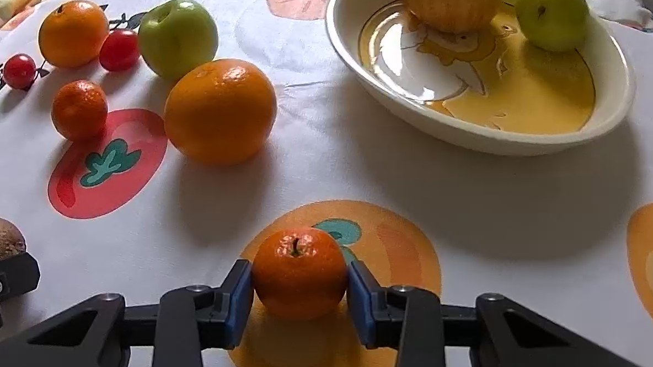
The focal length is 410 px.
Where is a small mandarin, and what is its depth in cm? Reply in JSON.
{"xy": [299, 272], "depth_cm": 12.5}
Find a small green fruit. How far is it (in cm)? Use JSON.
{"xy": [551, 11], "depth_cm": 21.1}
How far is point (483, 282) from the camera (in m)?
0.161
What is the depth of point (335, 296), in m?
0.130
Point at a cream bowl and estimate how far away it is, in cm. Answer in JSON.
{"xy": [616, 109], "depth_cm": 16.9}
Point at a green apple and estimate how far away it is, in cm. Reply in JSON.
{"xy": [178, 38], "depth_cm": 23.3}
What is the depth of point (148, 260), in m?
0.186
